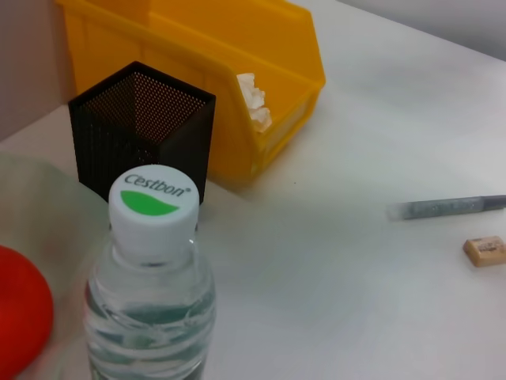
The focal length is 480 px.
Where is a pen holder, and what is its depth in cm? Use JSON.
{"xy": [143, 116], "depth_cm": 38.8}
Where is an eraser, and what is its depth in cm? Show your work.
Position in the image: (485, 251)
Opposite edges: (483, 237), (486, 265)
Size in the image = √((486 - 483)² + (265 - 237)²) = 28 px
Physical size ≈ 2.4 cm
Distance = focal length · physical size / size in the image = 480 · 2.4 / 28 = 41.1 cm
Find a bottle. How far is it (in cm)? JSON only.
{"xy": [150, 314], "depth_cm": 19.1}
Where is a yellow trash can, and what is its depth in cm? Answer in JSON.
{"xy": [204, 43], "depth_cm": 51.0}
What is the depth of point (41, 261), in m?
0.34
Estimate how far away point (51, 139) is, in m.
0.45
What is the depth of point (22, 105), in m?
0.44
